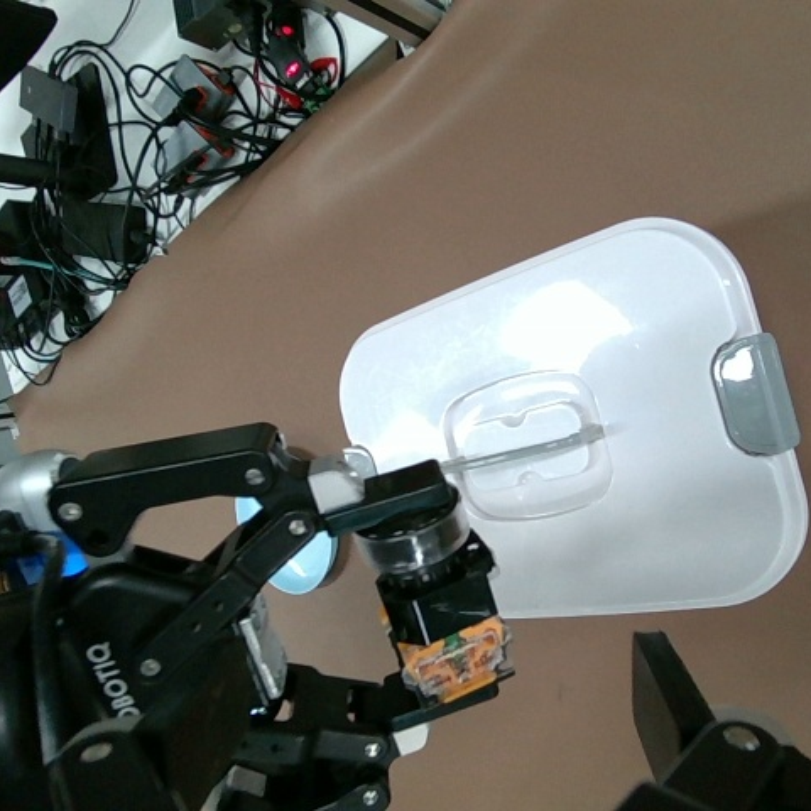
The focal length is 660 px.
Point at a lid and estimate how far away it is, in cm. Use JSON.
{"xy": [593, 389], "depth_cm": 41.9}
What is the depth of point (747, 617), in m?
0.525
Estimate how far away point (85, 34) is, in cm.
96.1
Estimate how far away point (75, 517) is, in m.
0.169
